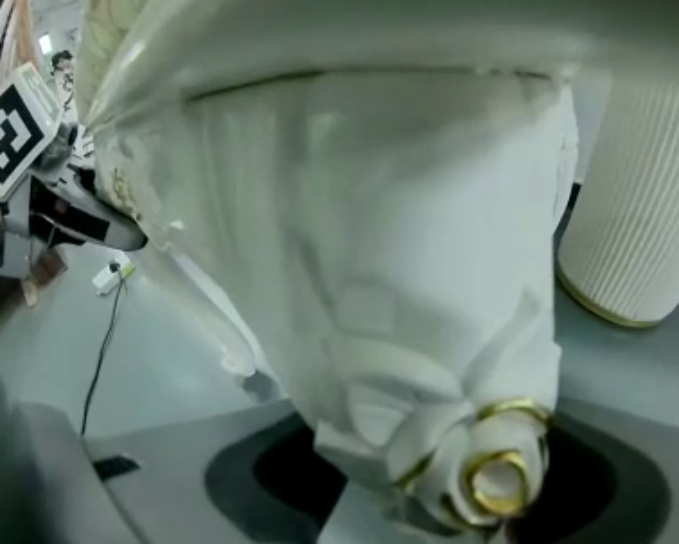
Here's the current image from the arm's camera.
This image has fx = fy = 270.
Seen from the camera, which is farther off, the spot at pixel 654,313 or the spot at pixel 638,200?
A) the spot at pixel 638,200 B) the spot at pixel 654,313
B
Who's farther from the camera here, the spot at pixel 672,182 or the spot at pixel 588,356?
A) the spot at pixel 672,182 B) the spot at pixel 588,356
B
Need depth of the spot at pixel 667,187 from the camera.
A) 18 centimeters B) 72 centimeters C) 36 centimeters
A
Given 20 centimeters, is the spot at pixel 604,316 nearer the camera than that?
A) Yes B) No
B
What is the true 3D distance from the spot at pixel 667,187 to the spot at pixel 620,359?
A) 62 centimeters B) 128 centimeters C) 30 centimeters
C
